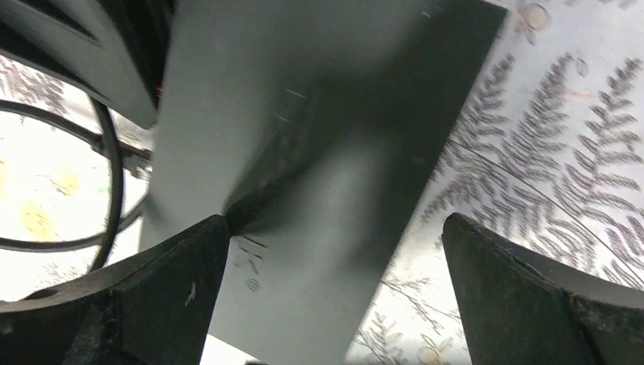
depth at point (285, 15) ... 12.2 cm
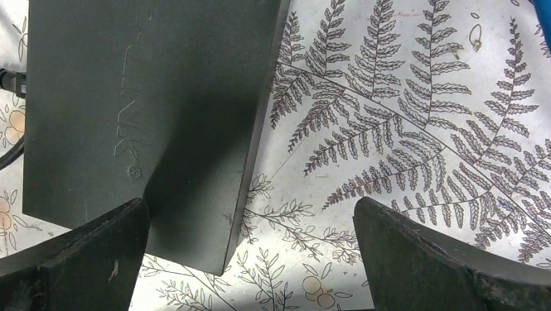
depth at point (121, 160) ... 14.5 cm
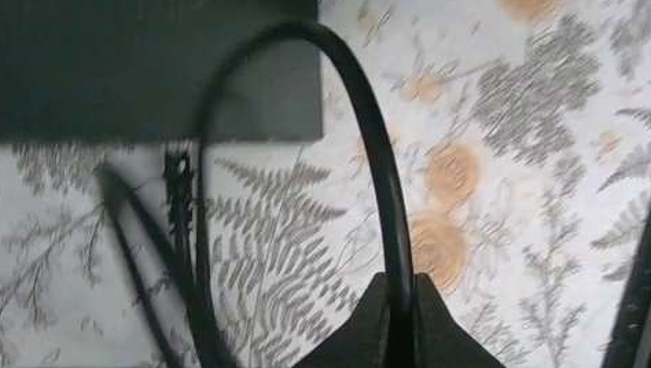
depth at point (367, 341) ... 9.7 cm
